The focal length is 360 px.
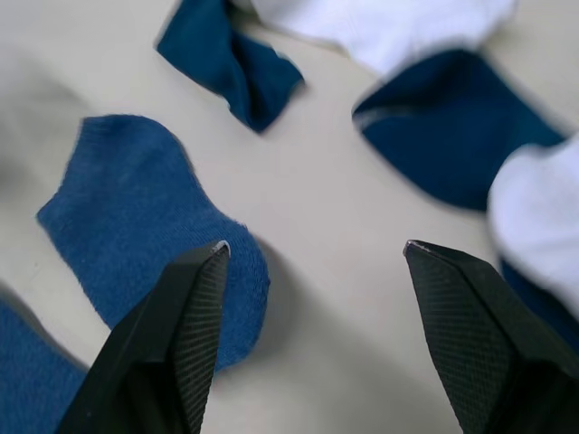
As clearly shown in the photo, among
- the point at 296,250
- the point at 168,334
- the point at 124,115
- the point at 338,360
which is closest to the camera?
the point at 168,334

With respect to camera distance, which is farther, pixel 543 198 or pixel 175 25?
pixel 175 25

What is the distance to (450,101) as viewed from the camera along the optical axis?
193 mm

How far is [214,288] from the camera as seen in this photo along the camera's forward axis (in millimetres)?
85

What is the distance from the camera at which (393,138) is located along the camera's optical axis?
0.626 ft

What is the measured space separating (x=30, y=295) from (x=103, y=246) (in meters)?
0.046

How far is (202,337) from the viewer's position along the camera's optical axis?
0.073 metres

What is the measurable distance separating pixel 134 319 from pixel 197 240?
0.369 feet

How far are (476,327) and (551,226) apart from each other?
106 millimetres

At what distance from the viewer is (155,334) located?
0.061 meters

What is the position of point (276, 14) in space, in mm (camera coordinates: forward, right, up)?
(257, -9, 150)

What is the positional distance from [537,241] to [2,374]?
241 millimetres

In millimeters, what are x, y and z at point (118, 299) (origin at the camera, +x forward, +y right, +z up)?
(169, -82, -40)

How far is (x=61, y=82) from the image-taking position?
26.3 cm

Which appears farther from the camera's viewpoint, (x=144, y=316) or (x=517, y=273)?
(x=517, y=273)

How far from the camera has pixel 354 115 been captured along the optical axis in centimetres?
20.1

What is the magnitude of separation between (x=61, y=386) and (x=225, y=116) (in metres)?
0.166

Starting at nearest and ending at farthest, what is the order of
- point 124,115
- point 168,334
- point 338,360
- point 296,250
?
point 168,334
point 338,360
point 296,250
point 124,115

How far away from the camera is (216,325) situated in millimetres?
85

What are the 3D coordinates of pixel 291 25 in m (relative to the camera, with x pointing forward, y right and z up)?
(0.254, 0.002, 0.139)

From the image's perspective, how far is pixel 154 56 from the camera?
263 millimetres

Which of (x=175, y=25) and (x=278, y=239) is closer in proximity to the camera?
(x=278, y=239)

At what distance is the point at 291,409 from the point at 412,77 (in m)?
0.171
